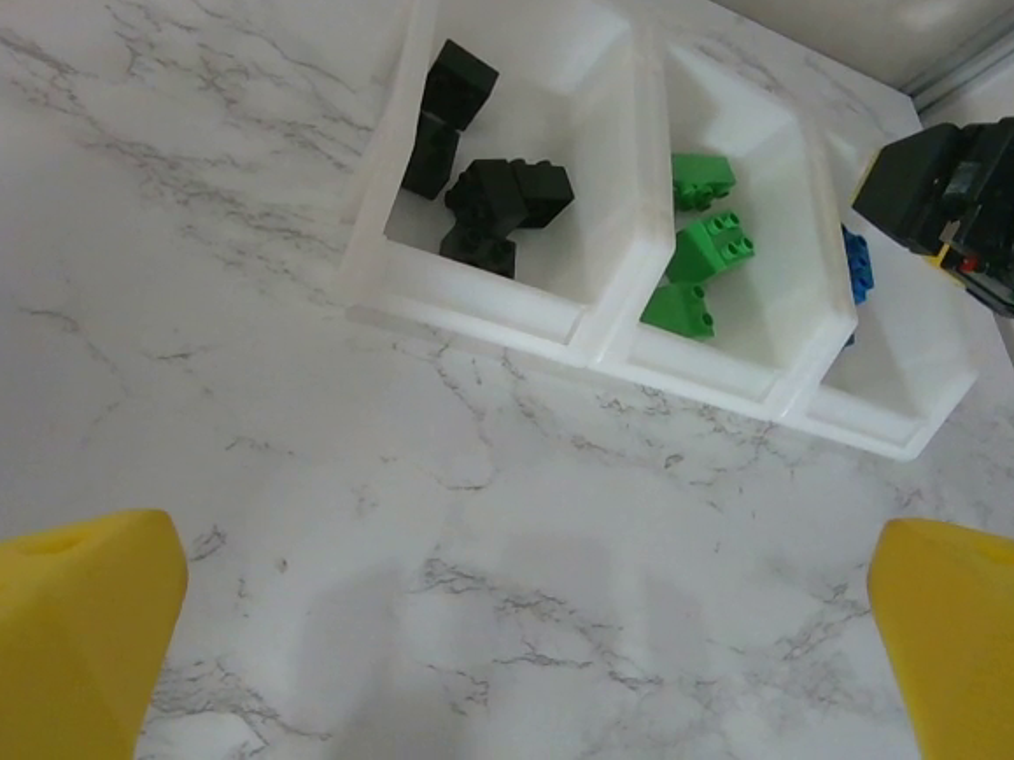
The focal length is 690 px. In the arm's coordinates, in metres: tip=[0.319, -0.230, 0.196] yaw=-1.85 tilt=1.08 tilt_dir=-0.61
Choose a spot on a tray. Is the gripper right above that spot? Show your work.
Tray: pixel (487, 296)
Going straight down, the gripper lands at: (256, 624)
Gap right in the image: about 0.062 m
Gap up in the image: about 0.128 m
Image right, in the arm's axes = (cos(yaw), sin(yaw)) = (cos(-1.85), sin(-1.85)) = (-0.276, -0.961)
Image up, in the arm's axes = (-sin(yaw), cos(yaw)) = (0.961, -0.276)
Move = gap right * image right + gap up * image up = 0.062 * (-0.276, -0.961) + 0.128 * (0.961, -0.276) = (0.106, -0.095) m
New position = tip + move = (0.319, -0.230) + (0.106, -0.095) = (0.425, -0.325) m
Length of the move = sqrt(0.106^2 + (-0.095)^2) = 0.142 m
Lined up (within 0.02 m)? 0.142 >= 0.02, so no
